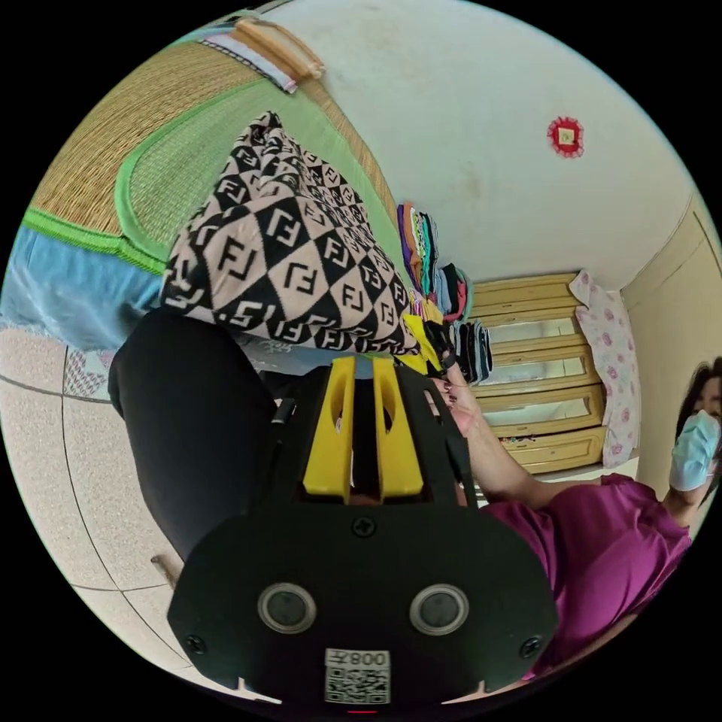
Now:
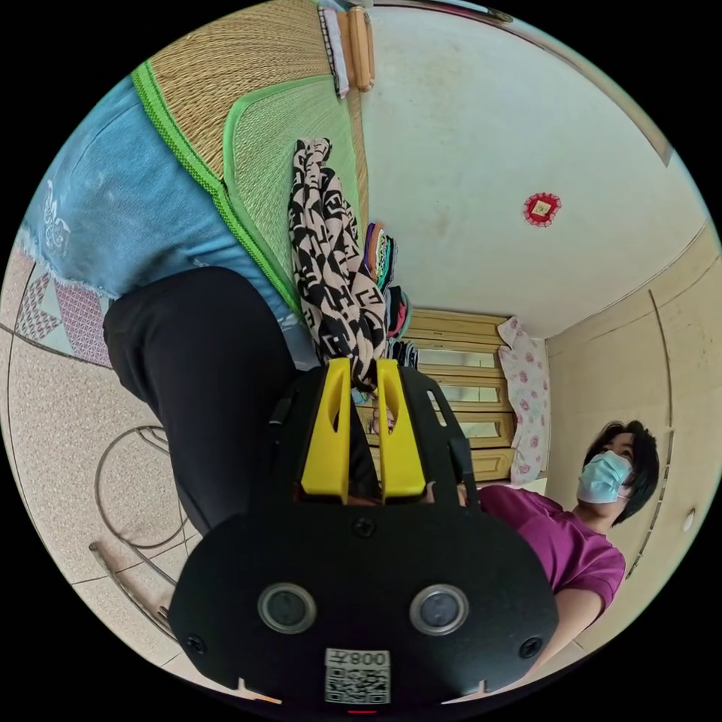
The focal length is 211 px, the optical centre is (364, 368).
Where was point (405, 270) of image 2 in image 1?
[454, 244]
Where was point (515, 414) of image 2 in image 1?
[604, 385]
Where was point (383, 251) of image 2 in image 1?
[420, 230]
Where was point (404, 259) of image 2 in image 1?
[448, 233]
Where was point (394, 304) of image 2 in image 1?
[452, 284]
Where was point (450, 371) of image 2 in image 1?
[529, 346]
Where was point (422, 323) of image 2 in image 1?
[487, 298]
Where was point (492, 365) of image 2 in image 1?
[573, 330]
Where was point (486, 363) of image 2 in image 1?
[565, 330]
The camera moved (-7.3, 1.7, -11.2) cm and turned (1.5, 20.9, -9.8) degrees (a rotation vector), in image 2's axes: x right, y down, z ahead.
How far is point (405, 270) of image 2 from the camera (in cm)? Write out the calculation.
In image 1: (454, 244)
Lens distortion: too large to triangulate
Depth ≈ 194.1 cm
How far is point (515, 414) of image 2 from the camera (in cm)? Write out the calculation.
In image 1: (604, 385)
Lens distortion: too large to triangulate
Depth ≈ 210.3 cm
